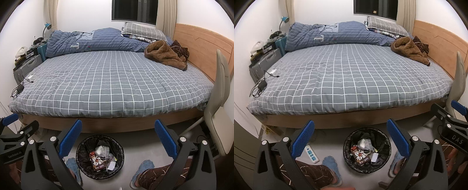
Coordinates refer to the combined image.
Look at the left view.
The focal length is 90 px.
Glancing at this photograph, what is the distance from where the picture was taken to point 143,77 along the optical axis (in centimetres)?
53.7

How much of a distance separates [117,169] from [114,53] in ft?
3.551

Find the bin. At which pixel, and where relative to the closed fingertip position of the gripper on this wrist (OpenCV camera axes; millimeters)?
(82,150), offset (-233, 310, 323)

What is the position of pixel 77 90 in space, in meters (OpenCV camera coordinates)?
(-0.205, -0.022, 0.411)

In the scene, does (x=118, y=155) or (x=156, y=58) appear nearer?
(x=118, y=155)

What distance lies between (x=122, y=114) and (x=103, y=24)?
1.440 metres

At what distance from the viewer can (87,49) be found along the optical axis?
1.012 meters

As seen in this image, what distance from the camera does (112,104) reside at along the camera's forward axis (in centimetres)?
37.4

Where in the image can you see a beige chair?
[219, 102]

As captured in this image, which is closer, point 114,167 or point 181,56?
point 114,167

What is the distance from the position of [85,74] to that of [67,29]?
1263mm

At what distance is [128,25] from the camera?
100.8 centimetres

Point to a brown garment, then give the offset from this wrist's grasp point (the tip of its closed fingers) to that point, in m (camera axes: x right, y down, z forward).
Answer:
[166, 55], offset (0.465, -0.427, 0.607)

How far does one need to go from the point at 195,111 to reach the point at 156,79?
452 mm

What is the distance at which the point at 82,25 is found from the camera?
1.044 m

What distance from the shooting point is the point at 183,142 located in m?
0.059

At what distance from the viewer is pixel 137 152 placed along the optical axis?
0.637 m

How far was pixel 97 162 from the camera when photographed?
1.528ft

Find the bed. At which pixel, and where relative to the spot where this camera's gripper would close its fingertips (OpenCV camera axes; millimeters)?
(111, 84), offset (-41, -89, 322)

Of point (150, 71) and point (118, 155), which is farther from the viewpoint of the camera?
point (150, 71)

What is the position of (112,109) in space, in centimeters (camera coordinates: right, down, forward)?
(-2.8, 6.0, 37.1)
